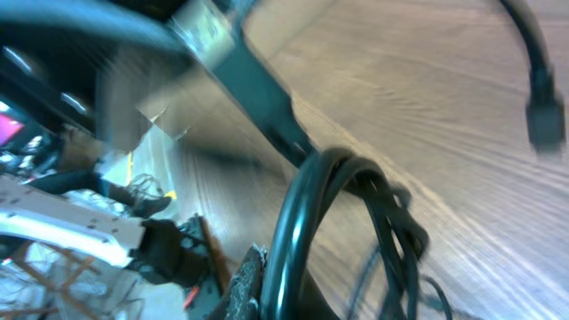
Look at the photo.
1. Does the gap between the lens and point (177, 284) exceed 20 cm?
A) Yes B) No
A
2. Does the gap between the lens and point (253, 184) exceed 100 cm?
A) Yes B) No
B
3. Does the gap between the lens and point (530, 24) exceed 20 cm?
A) No B) Yes
B
4. Does the gap between the lens and point (452, 201) exceed 30 cm?
A) Yes B) No
A
5. Does the gap between the lens and point (522, 107) exceed 70 cm?
A) No B) Yes
A
6. Does the gap between the lens and point (516, 194) exceed 24 cm?
A) Yes B) No
A
7. How much distance separates the camera from point (22, 303)?
A) 372.2 cm B) 563.9 cm C) 245.7 cm D) 162.2 cm
C
